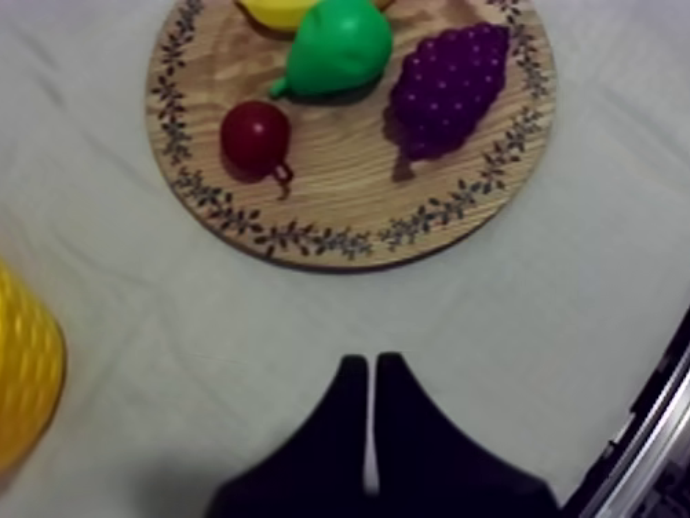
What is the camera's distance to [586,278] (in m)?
0.361

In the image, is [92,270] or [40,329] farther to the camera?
[92,270]

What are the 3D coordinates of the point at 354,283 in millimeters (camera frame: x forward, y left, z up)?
(370, -7, -17)

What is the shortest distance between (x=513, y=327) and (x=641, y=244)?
4.89 inches

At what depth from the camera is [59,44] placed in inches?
16.73

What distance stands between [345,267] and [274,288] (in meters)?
0.052

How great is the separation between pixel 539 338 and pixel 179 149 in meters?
0.298

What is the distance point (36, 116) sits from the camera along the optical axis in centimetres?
41.1

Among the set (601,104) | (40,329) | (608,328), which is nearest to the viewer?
(40,329)

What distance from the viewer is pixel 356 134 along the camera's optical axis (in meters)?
0.388

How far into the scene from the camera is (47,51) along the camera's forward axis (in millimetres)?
424

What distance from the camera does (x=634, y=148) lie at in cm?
37.7

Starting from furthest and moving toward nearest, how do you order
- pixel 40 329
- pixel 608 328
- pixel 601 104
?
pixel 601 104, pixel 608 328, pixel 40 329

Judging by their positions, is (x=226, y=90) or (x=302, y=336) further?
(x=226, y=90)

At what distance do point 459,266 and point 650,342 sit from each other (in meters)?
0.161

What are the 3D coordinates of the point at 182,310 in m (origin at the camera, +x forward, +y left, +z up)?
(0.373, 0.118, -0.037)

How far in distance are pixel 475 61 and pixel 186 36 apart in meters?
0.238

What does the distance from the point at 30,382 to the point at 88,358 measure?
0.064 metres

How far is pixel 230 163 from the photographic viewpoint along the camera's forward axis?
1.200 feet

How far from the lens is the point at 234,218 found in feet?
1.221

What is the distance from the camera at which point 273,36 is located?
0.410 metres

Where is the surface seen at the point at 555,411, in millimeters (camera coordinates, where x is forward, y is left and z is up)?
(345, -149, -108)
